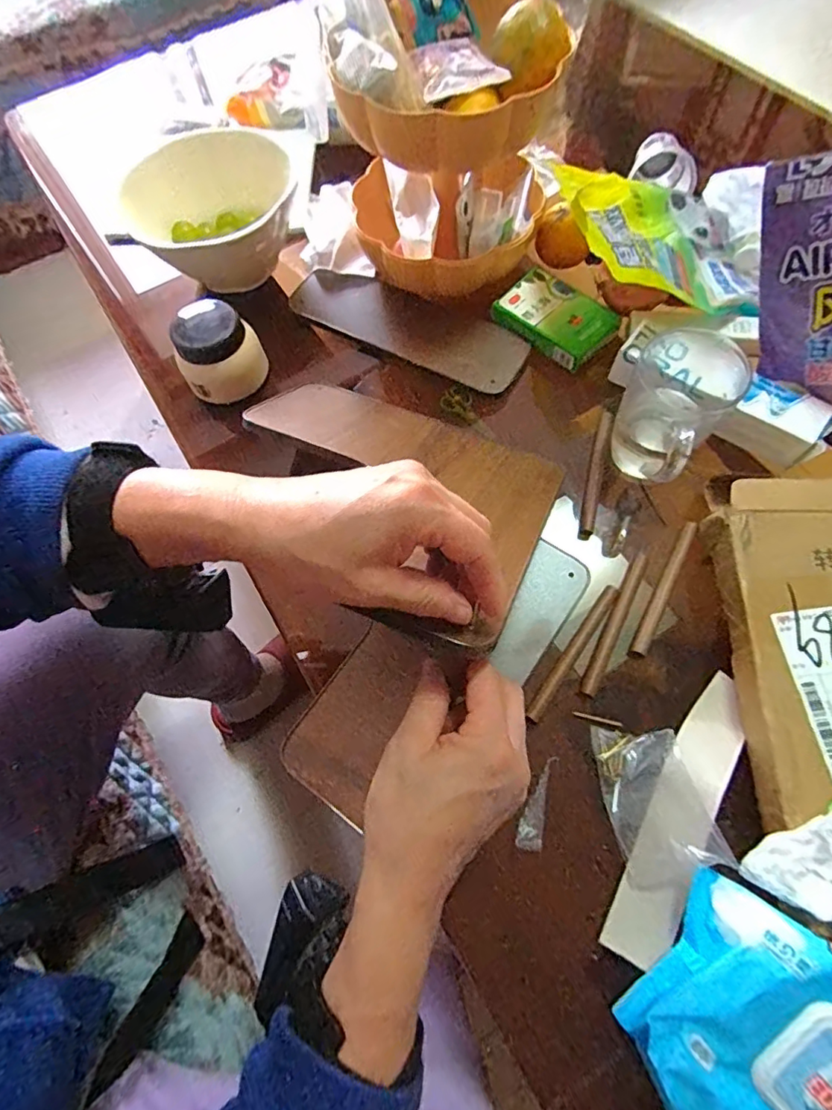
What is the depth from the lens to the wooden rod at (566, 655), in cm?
41.1
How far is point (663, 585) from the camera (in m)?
0.42
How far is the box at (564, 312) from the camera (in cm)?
53.4
